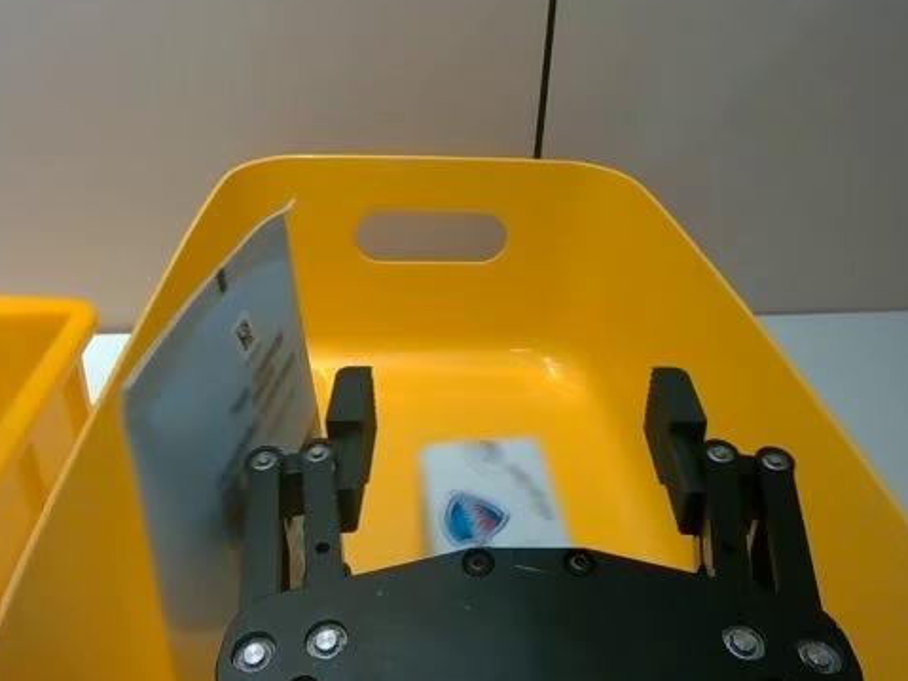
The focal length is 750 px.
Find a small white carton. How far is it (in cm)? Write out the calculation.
Location: (484, 503)
Opposite edges: (425, 498), (553, 492)
Apparent size = √((553 - 425)² + (498 - 492)²) = 128 px
Actual size ≈ 5.4 cm
Distance = focal length · actual size / apparent size = 750 · 5.4 / 128 = 31.6 cm
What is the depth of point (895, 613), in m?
0.17
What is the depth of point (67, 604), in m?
0.16
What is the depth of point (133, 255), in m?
0.41
